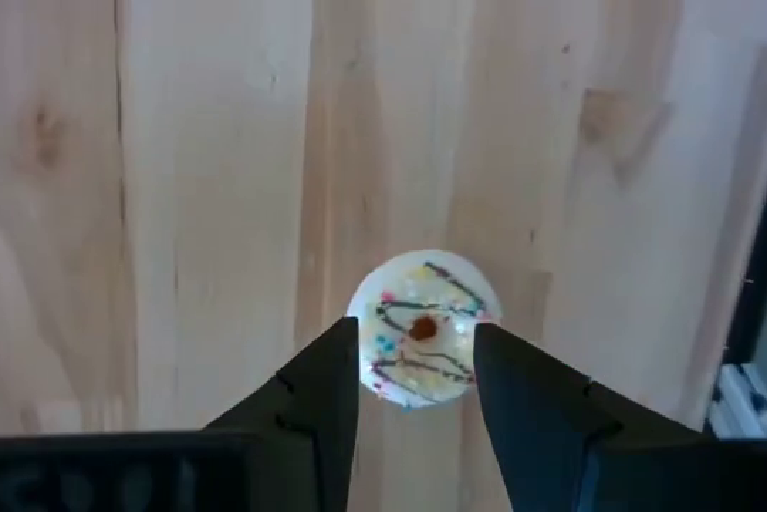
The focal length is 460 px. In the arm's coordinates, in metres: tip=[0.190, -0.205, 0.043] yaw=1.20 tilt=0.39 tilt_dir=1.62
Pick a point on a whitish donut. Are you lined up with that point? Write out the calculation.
Whitish donut: at (411, 367)
Going straight down, the gripper lands at: (392, 316)
Offset right in the image ≈ 0.005 m
Offset up in the image ≈ -0.015 m
Image right, in the arm's axes = (cos(yaw), sin(yaw)) = (cos(1.20), sin(1.20)) = (0.362, 0.932)
Image up, in the arm's axes = (-sin(yaw), cos(yaw)) = (-0.932, 0.362)
Move = offset right × image right + offset up × image up = 0.005 × (0.362, 0.932) + (-0.015) × (-0.932, 0.362) = (0.016, -0.001) m
Goal = tip + move = (0.190, -0.205) + (0.016, -0.001) = (0.206, -0.206) m
Distance to move = √(0.016² + (-0.001)²) = 0.016 m
Lined up (within 0.02 m)? 0.016 < 0.02, so yes
